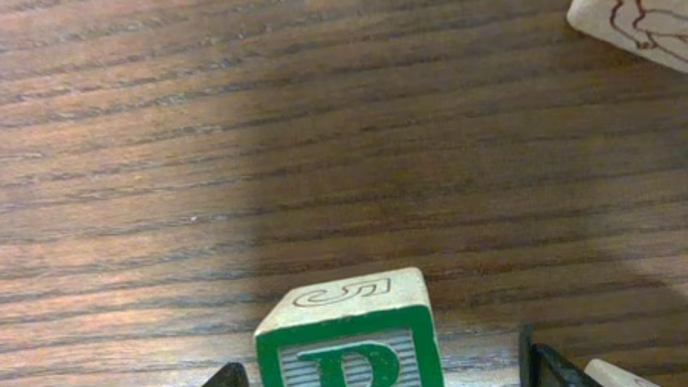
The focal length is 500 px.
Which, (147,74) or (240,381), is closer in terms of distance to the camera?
(240,381)

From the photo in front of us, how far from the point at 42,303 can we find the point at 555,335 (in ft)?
0.388

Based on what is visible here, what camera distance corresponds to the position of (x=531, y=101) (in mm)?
106

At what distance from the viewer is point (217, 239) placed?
113 millimetres

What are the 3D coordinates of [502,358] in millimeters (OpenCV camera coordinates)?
(36, 37, 109)

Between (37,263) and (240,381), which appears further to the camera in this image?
(37,263)

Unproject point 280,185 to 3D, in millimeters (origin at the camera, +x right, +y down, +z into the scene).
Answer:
(-14, -2, 112)

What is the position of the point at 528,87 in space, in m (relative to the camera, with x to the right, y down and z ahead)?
(0.040, -0.023, 0.106)

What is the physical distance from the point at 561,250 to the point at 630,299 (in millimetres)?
19

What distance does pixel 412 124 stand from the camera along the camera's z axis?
0.109 m

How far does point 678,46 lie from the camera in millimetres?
91

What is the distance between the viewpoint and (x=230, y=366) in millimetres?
89

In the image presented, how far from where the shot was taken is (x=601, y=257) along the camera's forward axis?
0.106m

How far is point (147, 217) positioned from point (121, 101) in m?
0.026

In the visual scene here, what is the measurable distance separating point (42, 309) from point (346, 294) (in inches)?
2.92

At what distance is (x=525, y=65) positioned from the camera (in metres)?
0.106

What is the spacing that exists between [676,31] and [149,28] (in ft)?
0.348

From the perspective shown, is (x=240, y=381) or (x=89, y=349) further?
(x=89, y=349)

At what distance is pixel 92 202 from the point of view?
11.6 centimetres

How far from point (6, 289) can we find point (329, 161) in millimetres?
81

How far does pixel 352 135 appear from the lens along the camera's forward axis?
110mm
